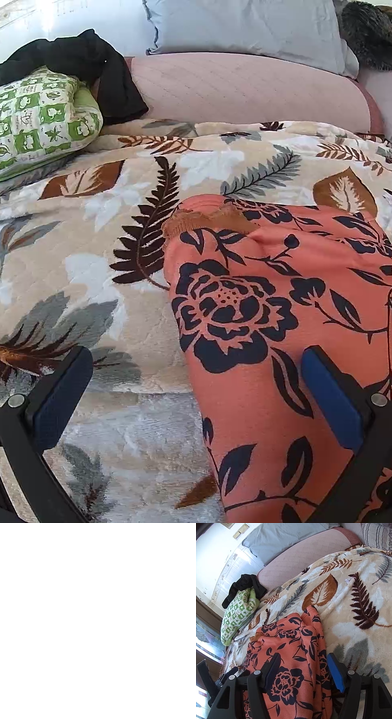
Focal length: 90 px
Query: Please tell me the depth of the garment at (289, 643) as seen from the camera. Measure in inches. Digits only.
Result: 6.8
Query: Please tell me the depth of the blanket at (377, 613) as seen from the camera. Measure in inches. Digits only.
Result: 5.0
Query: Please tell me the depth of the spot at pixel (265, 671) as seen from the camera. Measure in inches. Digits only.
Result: 3.0
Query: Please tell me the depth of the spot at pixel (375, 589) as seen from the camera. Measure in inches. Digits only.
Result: 6.0
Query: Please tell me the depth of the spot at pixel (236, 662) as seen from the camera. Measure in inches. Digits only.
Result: 15.3
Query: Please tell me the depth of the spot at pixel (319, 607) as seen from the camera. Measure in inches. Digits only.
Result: 9.8
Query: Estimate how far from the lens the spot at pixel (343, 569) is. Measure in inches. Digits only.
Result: 10.8
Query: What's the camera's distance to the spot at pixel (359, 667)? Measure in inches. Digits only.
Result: 4.0
